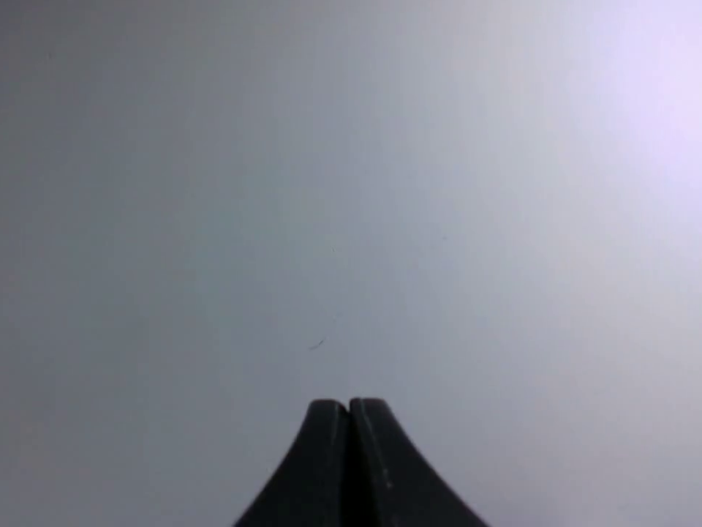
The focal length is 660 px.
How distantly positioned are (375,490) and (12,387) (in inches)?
14.20

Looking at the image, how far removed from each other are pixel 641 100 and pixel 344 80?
213mm

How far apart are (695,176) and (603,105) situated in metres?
0.080

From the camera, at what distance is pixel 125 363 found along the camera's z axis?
392mm

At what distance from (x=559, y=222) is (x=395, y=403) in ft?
0.544

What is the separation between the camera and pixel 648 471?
42.5cm

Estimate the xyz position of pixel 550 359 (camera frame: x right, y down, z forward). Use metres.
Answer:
(0.129, 0.062, 0.432)

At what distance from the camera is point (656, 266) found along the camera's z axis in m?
0.457

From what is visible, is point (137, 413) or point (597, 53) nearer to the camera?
point (137, 413)

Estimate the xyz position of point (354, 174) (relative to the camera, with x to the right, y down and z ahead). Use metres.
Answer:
(0.002, -0.059, 0.439)

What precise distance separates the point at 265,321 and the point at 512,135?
212 millimetres

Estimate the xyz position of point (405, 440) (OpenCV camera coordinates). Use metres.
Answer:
(0.008, 0.026, 0.097)

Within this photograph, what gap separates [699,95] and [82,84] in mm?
427

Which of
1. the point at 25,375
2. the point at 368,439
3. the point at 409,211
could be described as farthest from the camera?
the point at 409,211

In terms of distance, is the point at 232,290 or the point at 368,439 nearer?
the point at 368,439

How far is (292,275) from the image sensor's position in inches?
16.46

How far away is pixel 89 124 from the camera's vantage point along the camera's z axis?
41.9 centimetres

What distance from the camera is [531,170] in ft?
1.504

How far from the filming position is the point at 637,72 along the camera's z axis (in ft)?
1.598

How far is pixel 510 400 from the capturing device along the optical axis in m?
0.422

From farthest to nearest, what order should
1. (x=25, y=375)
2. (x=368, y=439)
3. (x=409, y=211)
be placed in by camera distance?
(x=409, y=211)
(x=25, y=375)
(x=368, y=439)

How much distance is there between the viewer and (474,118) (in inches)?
18.14

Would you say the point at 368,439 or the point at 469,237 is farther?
the point at 469,237
